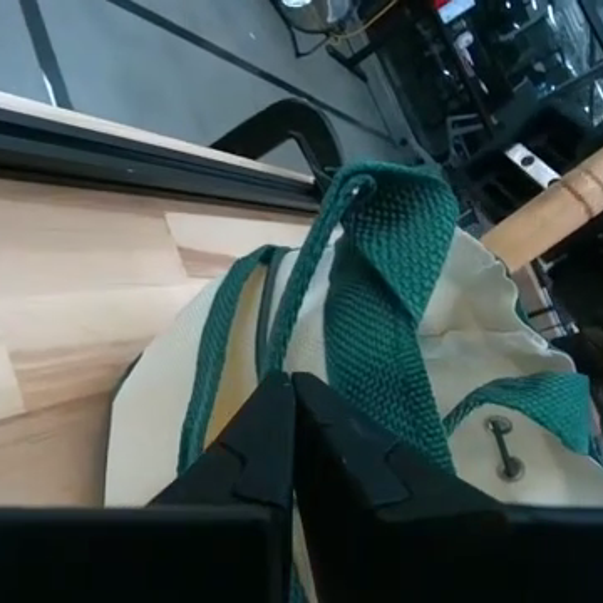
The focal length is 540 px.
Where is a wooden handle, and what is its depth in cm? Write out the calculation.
Position in the image: (558, 211)
Edge pixels: (556, 183), (585, 224)
Size in the image = √((585 − 556)² + (224 − 183)²) = 50 px
Actual size ≈ 1.8 cm
Depth = focal length × actual size ÷ size in the image = 540 × 1.8 ÷ 50 = 19.4 cm
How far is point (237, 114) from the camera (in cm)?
245.5
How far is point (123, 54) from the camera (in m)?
1.933
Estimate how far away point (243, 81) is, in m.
2.667
